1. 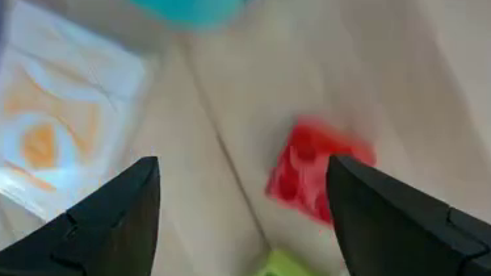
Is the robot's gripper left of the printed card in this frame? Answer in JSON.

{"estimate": false}

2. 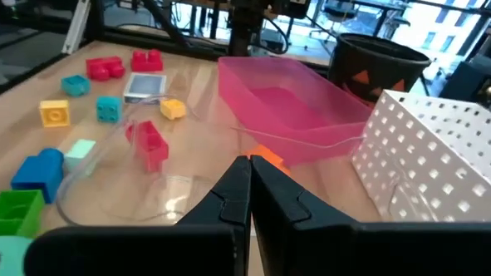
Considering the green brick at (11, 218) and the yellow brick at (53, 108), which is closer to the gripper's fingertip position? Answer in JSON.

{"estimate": "green brick"}

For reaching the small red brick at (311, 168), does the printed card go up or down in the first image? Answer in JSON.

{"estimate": "down"}

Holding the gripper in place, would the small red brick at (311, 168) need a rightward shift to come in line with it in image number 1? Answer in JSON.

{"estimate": false}

